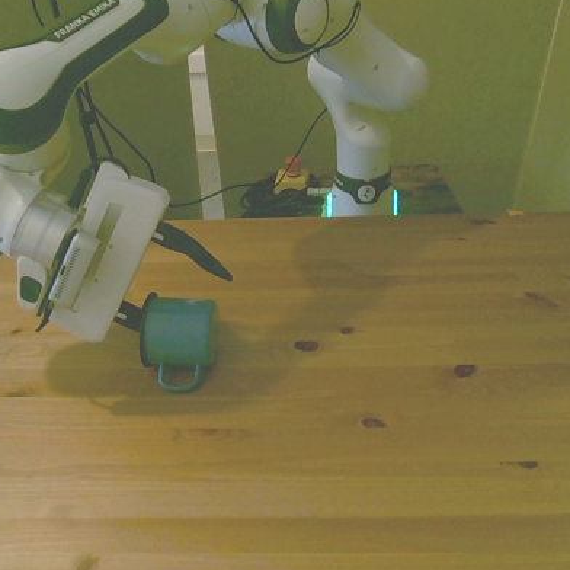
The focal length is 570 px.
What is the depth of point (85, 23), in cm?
57.8
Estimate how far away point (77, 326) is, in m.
0.648
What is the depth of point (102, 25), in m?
0.586
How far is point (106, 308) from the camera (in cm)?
64.1
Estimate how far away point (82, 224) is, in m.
0.605
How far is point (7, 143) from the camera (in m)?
0.535
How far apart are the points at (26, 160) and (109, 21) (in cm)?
16.9
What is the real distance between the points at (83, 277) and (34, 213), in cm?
8.9
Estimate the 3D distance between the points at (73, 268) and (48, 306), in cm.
5.4
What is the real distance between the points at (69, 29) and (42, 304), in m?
0.292
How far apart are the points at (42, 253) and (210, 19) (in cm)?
36.0
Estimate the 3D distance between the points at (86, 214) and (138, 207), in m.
0.057
